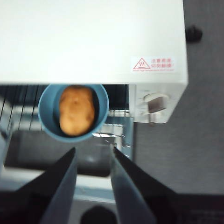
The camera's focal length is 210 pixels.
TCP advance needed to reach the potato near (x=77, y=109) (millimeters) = 202
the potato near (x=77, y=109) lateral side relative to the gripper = left
